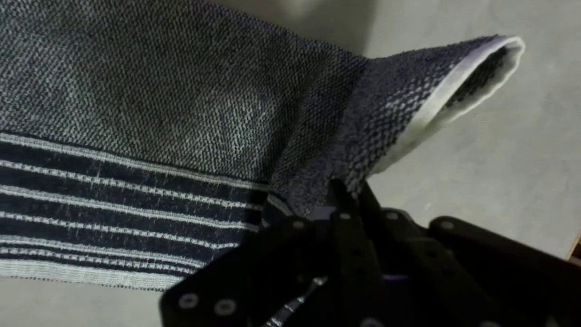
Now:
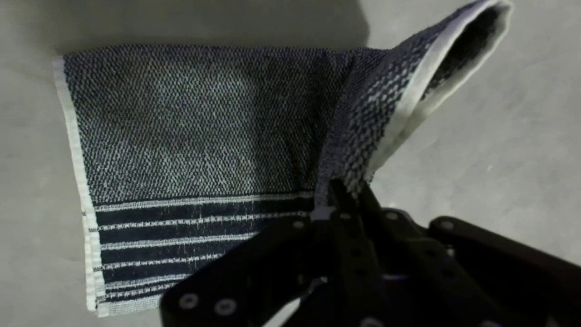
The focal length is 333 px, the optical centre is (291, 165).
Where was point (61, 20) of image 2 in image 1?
out of view
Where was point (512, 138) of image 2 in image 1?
[456, 180]
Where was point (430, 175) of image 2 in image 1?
hidden
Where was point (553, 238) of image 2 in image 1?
hidden
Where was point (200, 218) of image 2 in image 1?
[97, 177]
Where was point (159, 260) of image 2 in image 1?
[30, 217]
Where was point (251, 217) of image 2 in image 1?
[160, 192]
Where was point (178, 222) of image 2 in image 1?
[67, 175]
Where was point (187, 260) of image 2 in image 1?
[67, 225]
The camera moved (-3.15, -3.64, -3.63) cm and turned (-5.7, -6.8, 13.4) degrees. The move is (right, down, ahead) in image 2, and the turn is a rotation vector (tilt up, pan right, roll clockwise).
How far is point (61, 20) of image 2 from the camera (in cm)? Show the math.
Same point in image 1: out of view, so can't triangulate
Estimated depth ≈ 26.6 cm
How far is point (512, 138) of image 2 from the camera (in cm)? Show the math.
Same point in image 1: (456, 180)
Lens distortion: small
Without the rotation = (456, 180) rotated by (5.7, 6.8, -13.4) degrees = (504, 100)
Parallax in y = 100 − 138 = -38 px
Pixels from centre = 100 − 165 = -65 px
Depth = (focal length × move down − pixels from centre × move ahead) / parallax = (333 × (-3.64) − (-65) × (-3.63)) / (-38) = (-1212.12 − 235.95) / (-38) = -1448.07 / (-38) = 38.1 cm
